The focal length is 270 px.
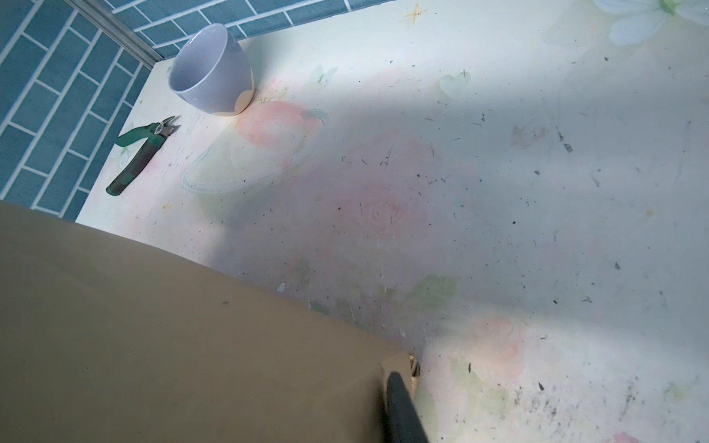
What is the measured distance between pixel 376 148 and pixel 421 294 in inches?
6.57

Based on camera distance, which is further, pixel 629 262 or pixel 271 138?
pixel 271 138

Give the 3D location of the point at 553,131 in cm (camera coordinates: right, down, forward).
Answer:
(18.5, -7.8, 24.2)

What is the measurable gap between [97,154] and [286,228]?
62.4 centimetres

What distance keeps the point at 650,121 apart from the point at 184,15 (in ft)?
2.55

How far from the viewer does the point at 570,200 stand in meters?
0.22

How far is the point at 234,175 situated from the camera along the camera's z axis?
0.42m

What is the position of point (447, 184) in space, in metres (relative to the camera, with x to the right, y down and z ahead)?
(0.095, -0.035, 0.267)

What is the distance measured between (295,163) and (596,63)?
337mm

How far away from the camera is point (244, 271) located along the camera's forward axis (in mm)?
341

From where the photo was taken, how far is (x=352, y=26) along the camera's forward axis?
419 millimetres

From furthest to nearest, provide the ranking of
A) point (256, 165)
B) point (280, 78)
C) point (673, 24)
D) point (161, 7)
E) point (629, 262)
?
point (161, 7)
point (280, 78)
point (256, 165)
point (673, 24)
point (629, 262)

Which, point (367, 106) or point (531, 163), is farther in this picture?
point (367, 106)

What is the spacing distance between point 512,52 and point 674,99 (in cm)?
14.4

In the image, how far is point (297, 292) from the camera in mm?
297

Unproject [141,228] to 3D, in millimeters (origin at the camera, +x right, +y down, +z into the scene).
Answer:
(-358, 11, 472)

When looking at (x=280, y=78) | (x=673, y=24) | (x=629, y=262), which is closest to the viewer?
(x=629, y=262)

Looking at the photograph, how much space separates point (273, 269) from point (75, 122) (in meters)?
0.65

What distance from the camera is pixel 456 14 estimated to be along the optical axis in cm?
34.1

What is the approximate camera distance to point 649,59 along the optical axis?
0.23 meters

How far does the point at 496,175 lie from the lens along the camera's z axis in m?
0.25

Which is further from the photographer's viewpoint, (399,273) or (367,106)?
(367,106)

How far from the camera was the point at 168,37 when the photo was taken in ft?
2.18
